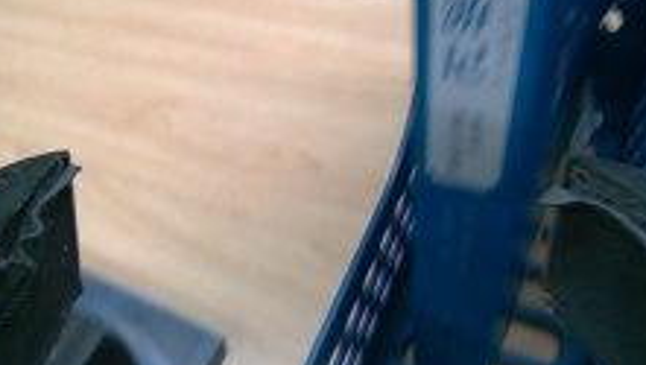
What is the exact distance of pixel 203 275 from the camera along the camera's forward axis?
313mm

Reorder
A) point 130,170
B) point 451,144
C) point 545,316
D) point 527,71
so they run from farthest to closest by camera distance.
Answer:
point 130,170, point 545,316, point 451,144, point 527,71

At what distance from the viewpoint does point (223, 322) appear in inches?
11.67

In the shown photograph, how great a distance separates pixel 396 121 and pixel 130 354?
0.684 feet

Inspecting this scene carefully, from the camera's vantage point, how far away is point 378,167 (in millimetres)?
353

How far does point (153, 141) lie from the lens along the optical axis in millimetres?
376

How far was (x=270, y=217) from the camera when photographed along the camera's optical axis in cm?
33.5

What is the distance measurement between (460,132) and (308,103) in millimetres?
233

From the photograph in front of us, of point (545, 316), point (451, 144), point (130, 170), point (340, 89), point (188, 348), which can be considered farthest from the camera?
point (340, 89)

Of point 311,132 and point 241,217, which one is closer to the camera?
point 241,217

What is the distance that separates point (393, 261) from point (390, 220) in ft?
0.099

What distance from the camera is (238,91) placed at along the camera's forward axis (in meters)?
0.403

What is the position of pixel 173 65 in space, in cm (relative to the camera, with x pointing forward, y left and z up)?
(42.3, 10.2, 8.0)

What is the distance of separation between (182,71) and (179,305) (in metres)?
0.179

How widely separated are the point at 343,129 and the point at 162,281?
137mm

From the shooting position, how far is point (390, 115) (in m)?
0.380

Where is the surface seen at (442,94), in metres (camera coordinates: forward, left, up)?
(0.158, -0.029, 0.022)

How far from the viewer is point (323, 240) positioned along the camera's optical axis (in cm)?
32.4

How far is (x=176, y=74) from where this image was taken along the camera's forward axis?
1.367 feet

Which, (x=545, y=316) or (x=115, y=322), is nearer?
(x=115, y=322)

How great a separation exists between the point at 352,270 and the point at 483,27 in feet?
0.299

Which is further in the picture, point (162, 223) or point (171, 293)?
point (162, 223)

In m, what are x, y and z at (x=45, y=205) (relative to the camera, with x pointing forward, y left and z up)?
(0.079, 0.036, -0.003)
